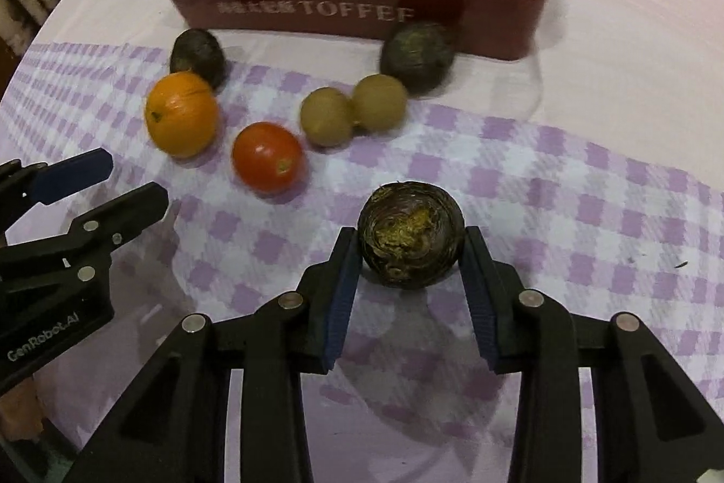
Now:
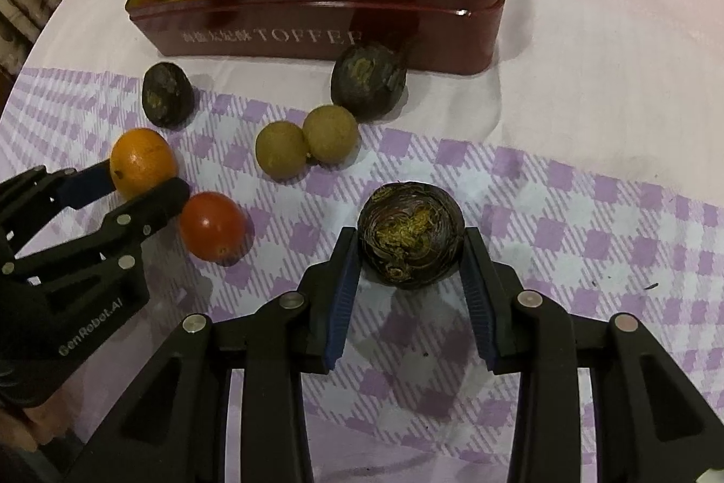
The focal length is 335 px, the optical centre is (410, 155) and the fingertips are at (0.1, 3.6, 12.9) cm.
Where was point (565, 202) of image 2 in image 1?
[604, 180]
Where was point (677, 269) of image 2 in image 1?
[702, 250]
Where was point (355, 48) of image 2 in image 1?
[406, 25]
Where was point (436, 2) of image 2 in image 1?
out of view
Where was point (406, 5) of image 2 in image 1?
out of view
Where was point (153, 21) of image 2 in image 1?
out of view
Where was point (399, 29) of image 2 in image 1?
[446, 13]
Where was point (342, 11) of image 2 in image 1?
out of view
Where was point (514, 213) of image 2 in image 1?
[560, 187]
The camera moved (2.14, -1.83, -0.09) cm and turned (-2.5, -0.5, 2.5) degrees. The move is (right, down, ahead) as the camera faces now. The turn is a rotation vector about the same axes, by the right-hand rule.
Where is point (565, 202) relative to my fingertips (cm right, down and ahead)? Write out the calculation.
Same point in image 1: (604, 180)
Lens distortion: large, but it has little effect on this depth
Without the rotation = (604, 180) rotated by (2.5, 0.5, -2.5) degrees = (608, 157)
Disparity in y = 157 - 202 = -45 px
Pixels from centre = 157 - 155 = 2 px
Depth = (focal length * move down - pixels from centre * move ahead) / disparity = (335 * (-1.83) - 2 * (-0.09)) / (-45) = (-613.05 - (-0.18)) / (-45) = -612.87 / (-45) = 13.6 cm
Right of the camera ≈ 6.9 cm
Down from the camera ≈ 2.1 cm
From the fingertips = (right, down, depth) - fingertips = (6.9, 2.1, 13.6) - (0.1, 3.6, 12.9) = (6.8, -1.5, 0.7) cm
Would closing now pinch that exact spot? no
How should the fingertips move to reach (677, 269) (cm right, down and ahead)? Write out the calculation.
Same point in image 1: (702, 250)
Lens distortion: too large to triangulate
Depth by eye ≈ 11.6 cm
Right of the camera ≈ 12.9 cm
Down from the camera ≈ 5.5 cm
From the fingertips = (right, down, depth) - fingertips = (12.9, 5.5, 11.6) - (0.1, 3.6, 12.9) = (12.8, 1.9, -1.3) cm
Would closing now pinch that exact spot? no
